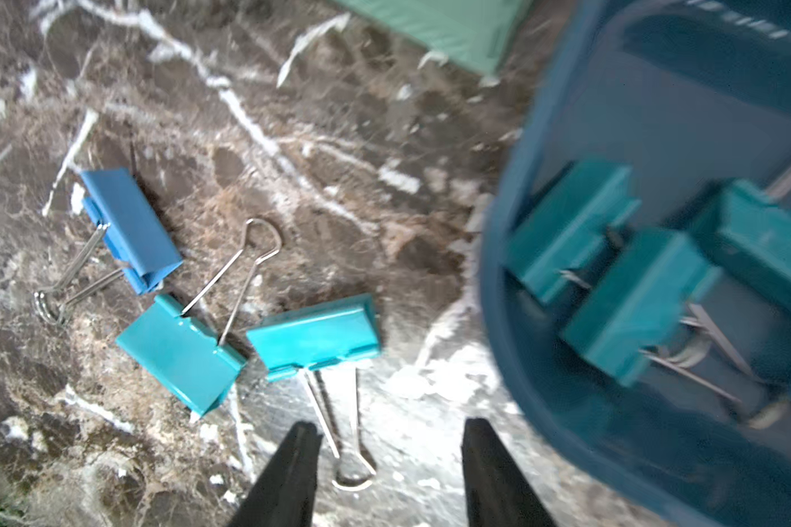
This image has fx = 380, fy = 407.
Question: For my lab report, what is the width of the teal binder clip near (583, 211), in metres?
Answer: 0.031 m

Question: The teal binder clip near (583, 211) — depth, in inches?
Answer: 5.3 in

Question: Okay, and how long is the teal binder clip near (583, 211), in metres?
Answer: 0.053 m

